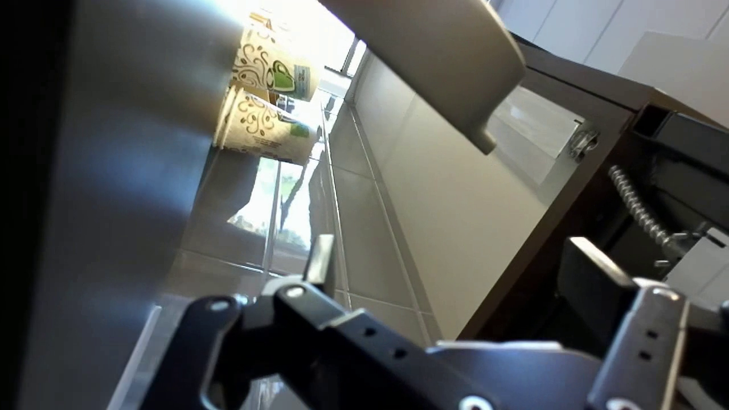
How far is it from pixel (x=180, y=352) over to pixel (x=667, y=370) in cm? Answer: about 10 cm
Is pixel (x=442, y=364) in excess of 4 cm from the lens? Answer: yes
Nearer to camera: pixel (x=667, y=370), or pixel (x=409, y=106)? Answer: pixel (x=667, y=370)
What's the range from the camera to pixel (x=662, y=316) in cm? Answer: about 10 cm
